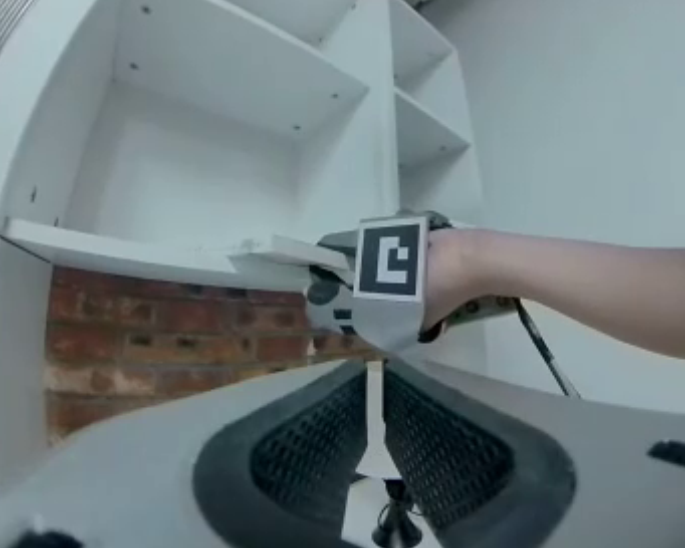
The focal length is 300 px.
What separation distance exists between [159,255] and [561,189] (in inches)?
39.27

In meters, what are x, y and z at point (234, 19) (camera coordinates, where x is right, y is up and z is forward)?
(-0.153, 0.324, 0.302)

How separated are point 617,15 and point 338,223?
1.175 metres

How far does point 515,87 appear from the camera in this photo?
0.854 meters

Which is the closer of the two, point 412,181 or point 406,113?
point 406,113

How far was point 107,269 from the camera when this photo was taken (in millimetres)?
385

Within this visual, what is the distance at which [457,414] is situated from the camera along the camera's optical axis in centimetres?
7.7

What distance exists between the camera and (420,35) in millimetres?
599

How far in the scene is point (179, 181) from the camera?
0.483 m

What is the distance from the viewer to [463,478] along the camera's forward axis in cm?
7.4

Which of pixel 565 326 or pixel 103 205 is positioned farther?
pixel 565 326

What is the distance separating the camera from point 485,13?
3.019ft

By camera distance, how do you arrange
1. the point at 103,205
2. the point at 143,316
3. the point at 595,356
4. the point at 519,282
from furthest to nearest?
the point at 595,356
the point at 143,316
the point at 103,205
the point at 519,282

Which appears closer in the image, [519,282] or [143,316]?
[519,282]

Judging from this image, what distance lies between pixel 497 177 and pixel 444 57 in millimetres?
454

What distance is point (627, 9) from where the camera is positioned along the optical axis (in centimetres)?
49.4

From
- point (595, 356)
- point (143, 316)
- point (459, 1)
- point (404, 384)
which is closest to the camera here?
point (404, 384)

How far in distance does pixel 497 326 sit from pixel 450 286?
2.843 feet

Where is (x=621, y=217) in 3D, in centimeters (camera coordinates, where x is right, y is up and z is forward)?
(76.6, 12.2, 62.9)

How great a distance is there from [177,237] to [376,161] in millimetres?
351

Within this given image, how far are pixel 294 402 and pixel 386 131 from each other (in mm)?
438

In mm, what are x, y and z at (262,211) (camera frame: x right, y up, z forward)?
(-158, 118, 576)

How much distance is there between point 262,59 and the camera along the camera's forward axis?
0.379 metres
